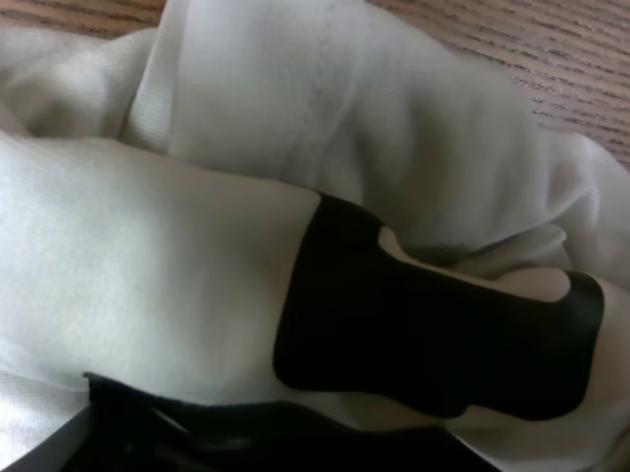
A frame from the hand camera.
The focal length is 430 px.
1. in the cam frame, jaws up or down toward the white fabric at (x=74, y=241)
up
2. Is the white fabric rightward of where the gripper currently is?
no
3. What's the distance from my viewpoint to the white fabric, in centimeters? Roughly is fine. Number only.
5
